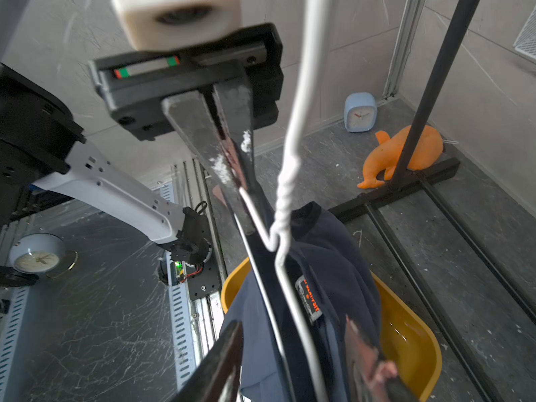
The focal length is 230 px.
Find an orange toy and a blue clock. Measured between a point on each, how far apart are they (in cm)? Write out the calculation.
Orange toy: pixel (427, 149), depth ≈ 55.3 cm
Blue clock: pixel (360, 112), depth ≈ 65.6 cm
Gap in the image plane ≈ 18.1 cm
Depth gap = 65.6 − 55.3 = 10.3 cm
Straight-line distance = √(gap in the image plane² + depth gap²) = √(18.1² + 10.3²) = 20.8 cm
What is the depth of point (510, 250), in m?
0.49
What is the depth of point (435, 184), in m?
0.58
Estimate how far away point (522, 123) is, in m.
0.50
